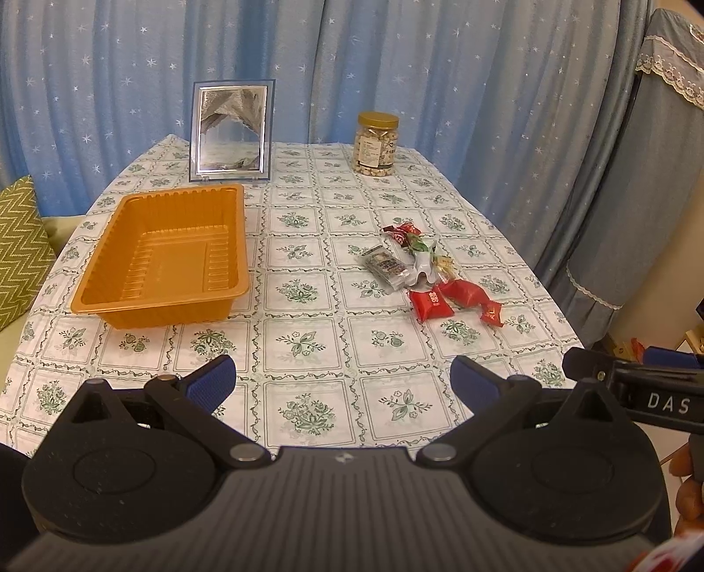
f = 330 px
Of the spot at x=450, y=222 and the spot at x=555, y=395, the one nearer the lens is the spot at x=555, y=395.
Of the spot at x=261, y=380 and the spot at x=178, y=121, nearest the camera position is the spot at x=261, y=380.
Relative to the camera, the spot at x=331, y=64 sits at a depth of 77 cm.
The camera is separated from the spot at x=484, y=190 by 108 cm.
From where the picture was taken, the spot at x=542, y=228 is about 128 cm away.
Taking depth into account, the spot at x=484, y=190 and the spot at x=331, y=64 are 68 cm apart.
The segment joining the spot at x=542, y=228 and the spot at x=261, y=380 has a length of 141 cm.
